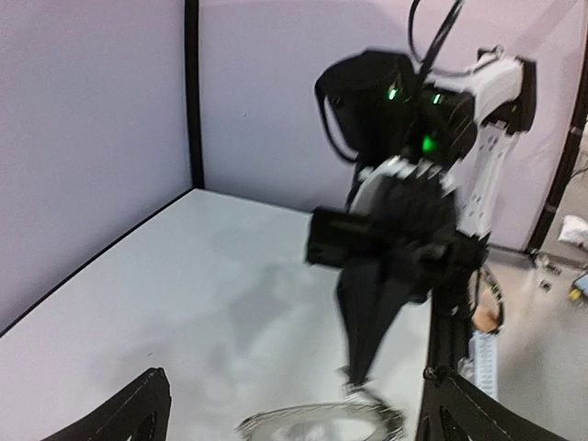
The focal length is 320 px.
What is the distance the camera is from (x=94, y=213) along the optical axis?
64.0 cm

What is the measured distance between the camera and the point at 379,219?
0.13 meters

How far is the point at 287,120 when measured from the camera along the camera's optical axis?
0.80 m

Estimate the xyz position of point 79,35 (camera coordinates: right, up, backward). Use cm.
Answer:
(-42.3, 38.0, -46.6)

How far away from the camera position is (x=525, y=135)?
56.7 centimetres

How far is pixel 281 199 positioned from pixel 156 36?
578 mm

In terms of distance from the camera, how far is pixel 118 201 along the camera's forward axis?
0.71 meters

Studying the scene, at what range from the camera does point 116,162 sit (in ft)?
2.20

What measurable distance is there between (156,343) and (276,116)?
24.35 inches

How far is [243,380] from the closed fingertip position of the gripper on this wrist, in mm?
371

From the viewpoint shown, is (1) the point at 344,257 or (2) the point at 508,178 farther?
(2) the point at 508,178

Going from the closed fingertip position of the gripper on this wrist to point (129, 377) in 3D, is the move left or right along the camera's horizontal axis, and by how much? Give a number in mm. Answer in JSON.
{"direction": "left", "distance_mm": 241}

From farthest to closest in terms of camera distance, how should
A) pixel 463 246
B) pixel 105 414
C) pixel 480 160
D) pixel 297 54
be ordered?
1. pixel 297 54
2. pixel 463 246
3. pixel 480 160
4. pixel 105 414

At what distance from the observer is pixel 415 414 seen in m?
0.36

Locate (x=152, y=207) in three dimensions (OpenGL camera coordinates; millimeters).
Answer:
(-381, 41, -832)

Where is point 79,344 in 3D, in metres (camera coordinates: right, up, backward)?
(-0.354, -0.209, -0.428)

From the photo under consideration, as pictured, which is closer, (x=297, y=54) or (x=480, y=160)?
(x=480, y=160)

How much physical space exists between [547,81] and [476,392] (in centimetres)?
76.1

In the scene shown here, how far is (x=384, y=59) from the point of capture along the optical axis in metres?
0.20

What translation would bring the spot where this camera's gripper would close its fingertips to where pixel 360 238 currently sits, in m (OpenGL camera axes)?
(0.042, 0.044, -0.096)

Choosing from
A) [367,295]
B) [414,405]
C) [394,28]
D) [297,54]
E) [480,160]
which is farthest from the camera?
[297,54]

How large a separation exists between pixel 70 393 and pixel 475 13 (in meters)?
1.03

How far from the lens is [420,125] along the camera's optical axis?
0.24 meters

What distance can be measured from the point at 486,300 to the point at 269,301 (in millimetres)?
442

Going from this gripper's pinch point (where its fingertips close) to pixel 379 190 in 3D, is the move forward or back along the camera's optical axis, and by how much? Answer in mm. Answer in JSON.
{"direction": "forward", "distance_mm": 44}

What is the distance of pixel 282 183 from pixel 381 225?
763mm

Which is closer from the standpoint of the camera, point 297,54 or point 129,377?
point 129,377
